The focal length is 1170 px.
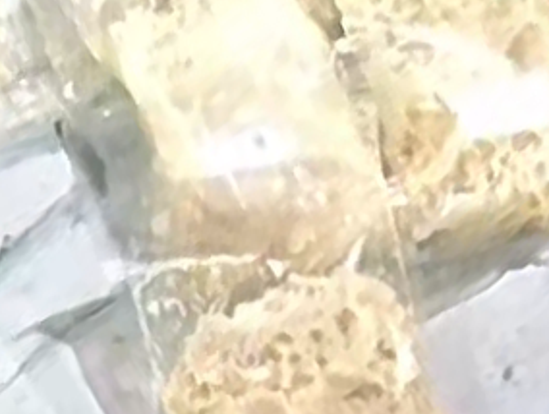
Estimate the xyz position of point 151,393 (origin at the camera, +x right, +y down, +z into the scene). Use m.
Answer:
(-0.058, 0.088, 0.551)

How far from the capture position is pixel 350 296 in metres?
0.55

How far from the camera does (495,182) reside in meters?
0.57

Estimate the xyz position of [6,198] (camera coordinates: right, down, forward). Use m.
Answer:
(-0.135, -0.004, 0.582)

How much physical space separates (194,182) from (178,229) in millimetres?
23

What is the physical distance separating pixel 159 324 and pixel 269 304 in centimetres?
5.2

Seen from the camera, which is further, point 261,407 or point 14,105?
point 14,105

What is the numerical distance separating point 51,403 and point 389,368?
16.0 cm

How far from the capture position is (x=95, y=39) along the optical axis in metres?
0.57

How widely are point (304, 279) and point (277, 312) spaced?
0.068 ft

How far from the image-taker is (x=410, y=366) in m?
0.54

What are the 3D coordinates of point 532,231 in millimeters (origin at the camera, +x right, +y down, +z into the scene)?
(127, 12, 593)

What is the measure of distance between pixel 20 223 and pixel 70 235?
0.03 metres

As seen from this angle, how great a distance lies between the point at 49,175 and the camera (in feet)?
1.92

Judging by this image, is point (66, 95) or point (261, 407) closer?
point (261, 407)

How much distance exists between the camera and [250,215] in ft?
1.81

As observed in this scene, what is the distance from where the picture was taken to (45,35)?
605 millimetres

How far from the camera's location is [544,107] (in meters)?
0.58

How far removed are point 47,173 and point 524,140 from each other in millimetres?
234

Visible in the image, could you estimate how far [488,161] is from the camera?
0.56 meters
